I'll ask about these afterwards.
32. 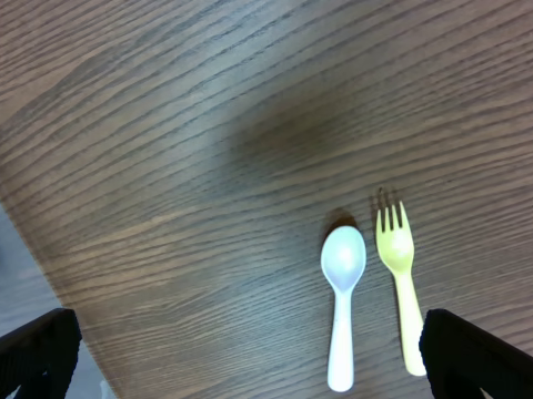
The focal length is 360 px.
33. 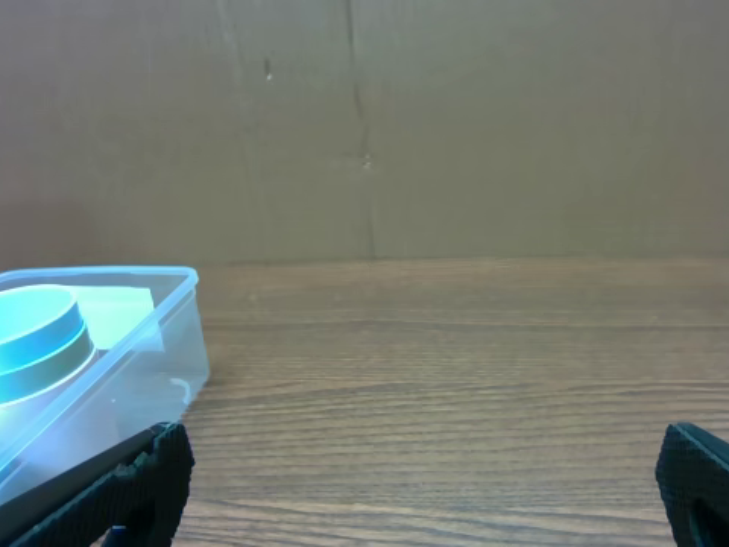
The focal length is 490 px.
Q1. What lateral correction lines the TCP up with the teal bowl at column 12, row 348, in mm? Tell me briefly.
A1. Probably 229mm to the left.

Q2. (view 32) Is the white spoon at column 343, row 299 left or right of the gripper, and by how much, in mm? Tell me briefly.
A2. My estimate is 75mm to the right.

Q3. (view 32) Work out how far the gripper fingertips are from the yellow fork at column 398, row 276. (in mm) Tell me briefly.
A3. 208mm.

